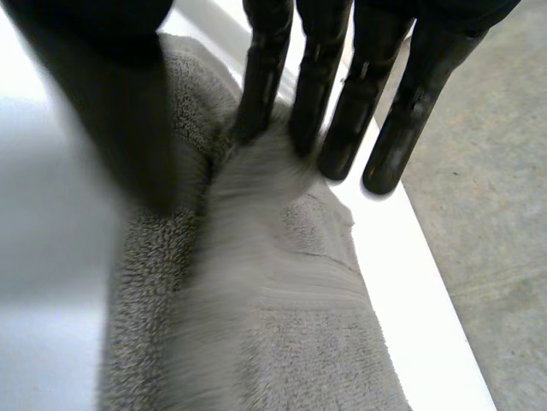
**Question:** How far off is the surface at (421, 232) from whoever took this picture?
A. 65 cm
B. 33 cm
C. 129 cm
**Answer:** A. 65 cm

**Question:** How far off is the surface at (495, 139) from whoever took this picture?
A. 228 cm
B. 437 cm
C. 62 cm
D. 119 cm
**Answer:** C. 62 cm

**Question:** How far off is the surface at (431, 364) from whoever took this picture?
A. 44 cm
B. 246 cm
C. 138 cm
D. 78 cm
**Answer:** A. 44 cm

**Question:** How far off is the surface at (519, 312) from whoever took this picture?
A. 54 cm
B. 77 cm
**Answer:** A. 54 cm

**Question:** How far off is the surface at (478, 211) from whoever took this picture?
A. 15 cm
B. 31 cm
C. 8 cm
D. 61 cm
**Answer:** D. 61 cm

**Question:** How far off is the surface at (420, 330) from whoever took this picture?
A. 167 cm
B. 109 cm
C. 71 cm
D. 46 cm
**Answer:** D. 46 cm

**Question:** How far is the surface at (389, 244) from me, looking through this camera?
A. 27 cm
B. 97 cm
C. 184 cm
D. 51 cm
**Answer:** D. 51 cm

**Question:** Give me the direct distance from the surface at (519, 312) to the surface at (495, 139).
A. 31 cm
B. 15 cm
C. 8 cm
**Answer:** A. 31 cm

